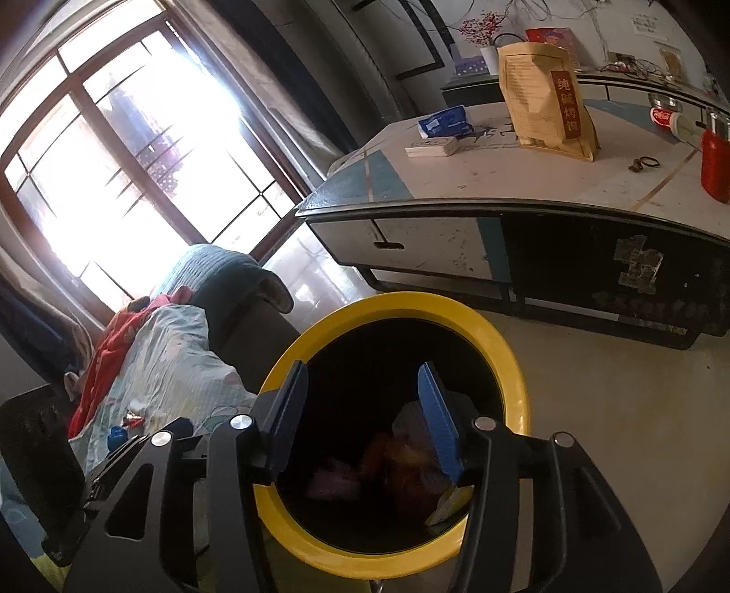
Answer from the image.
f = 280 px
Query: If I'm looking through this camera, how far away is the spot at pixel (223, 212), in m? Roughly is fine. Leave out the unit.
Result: 1.7
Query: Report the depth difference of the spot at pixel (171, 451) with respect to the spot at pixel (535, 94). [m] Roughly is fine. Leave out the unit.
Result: -0.3
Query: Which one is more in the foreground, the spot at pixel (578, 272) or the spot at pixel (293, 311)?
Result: spot at pixel (578, 272)
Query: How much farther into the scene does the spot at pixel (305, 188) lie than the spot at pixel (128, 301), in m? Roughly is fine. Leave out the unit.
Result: 0.7
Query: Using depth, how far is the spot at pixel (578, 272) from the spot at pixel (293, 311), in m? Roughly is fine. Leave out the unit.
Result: 1.2
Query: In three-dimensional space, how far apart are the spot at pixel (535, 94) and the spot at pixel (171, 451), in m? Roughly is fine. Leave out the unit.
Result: 0.7
